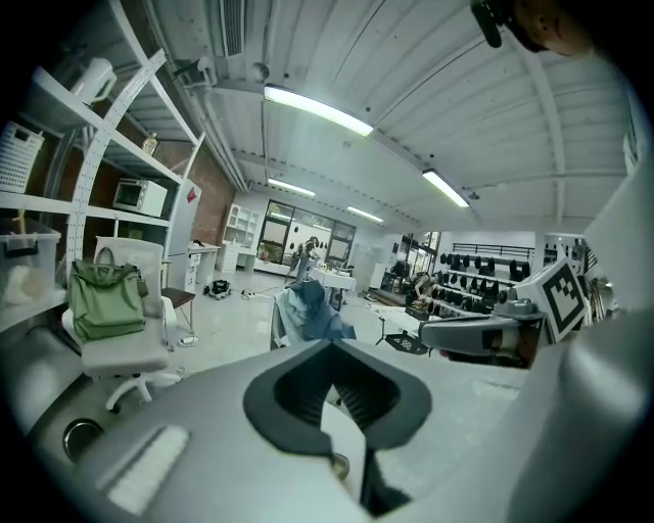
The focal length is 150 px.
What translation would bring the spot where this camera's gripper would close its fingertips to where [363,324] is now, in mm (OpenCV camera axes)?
(593, 1027, 2485)

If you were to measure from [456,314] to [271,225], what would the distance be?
16.699ft

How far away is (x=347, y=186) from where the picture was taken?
3480 mm

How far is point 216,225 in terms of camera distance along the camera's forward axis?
11.232ft

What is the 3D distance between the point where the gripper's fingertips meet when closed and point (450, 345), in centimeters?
12.5

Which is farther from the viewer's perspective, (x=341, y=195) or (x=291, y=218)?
(x=291, y=218)

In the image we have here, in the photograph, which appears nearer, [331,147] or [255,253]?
[331,147]

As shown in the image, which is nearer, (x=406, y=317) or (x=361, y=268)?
(x=406, y=317)

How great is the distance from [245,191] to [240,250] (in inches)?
71.60

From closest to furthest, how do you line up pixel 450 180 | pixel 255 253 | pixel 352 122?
pixel 352 122 → pixel 450 180 → pixel 255 253

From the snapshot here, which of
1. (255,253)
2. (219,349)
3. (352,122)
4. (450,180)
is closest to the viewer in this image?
(219,349)

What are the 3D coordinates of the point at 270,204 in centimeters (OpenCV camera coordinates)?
(-172.9, -172.4, 421.4)

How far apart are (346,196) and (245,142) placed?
254.5 cm

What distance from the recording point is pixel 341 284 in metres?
2.780

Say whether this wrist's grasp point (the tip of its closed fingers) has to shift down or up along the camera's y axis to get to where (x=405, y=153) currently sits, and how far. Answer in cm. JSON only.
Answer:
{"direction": "up", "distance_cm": 162.0}

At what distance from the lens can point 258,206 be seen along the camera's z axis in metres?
4.200

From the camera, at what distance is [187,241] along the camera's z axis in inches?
57.98

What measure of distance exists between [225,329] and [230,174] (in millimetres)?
3572

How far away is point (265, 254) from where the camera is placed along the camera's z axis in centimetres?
428.7

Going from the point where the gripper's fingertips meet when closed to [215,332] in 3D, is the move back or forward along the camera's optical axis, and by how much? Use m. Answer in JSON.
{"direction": "forward", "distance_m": 1.188}

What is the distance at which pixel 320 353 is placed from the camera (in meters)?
0.092

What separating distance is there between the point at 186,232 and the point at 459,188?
4197 millimetres

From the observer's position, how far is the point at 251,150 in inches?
104.47

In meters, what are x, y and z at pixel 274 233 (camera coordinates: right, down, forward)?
(-1.584, -0.868, 4.279)

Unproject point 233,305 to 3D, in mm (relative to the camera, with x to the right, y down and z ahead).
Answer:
(-1409, 629, 2024)

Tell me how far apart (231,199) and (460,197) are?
214.93 inches

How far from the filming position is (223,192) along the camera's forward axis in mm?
3310
